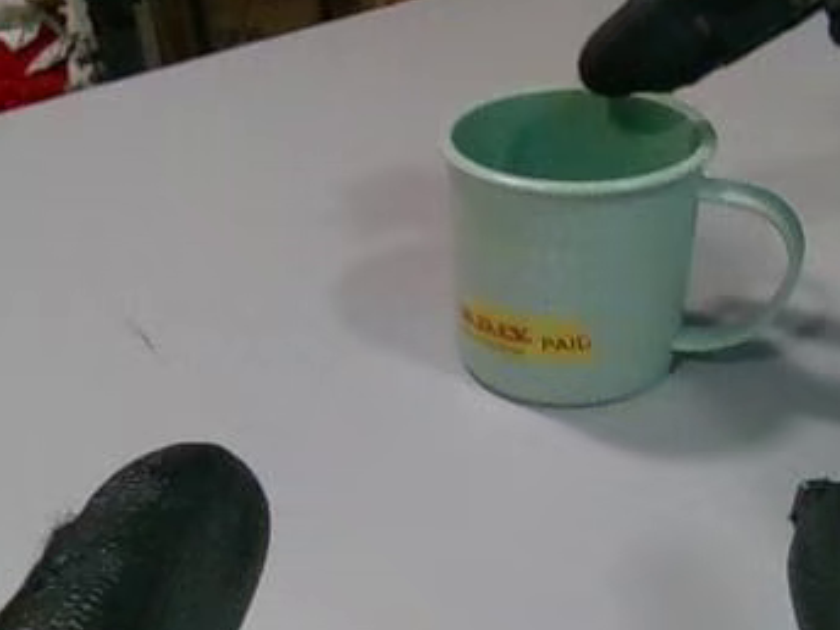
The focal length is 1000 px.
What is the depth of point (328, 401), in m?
0.33
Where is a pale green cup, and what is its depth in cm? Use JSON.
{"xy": [577, 191], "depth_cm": 26.4}
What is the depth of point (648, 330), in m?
0.30
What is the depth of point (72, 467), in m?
0.31
